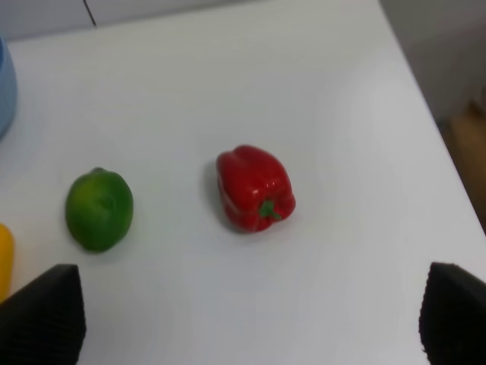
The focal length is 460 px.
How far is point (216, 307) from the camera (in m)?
0.443
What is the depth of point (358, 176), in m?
0.498
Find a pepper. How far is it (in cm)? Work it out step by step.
Position in the image: (255, 188)
Endpoints: (240, 145), (267, 227)
Span in the image = √((267 − 240)² + (227 − 145)²) = 86 px
Actual span ≈ 8.9 cm
Distance = focal length × actual span / span in the image = 460 × 8.9 / 86 = 47.6 cm
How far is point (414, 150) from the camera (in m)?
0.508
